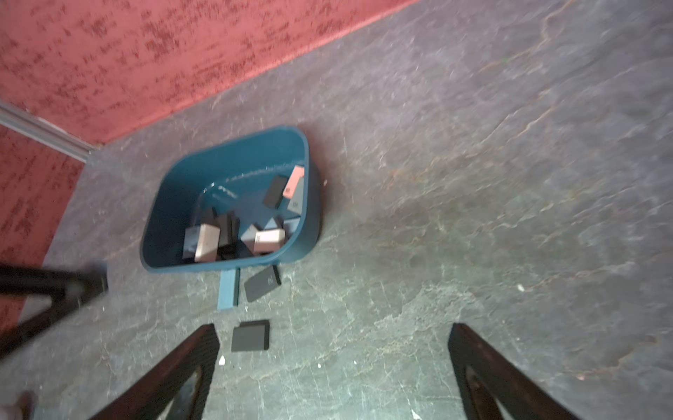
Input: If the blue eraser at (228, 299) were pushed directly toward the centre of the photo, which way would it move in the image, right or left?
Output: right
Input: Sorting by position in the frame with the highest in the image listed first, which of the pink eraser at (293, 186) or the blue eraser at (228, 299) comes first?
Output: the pink eraser
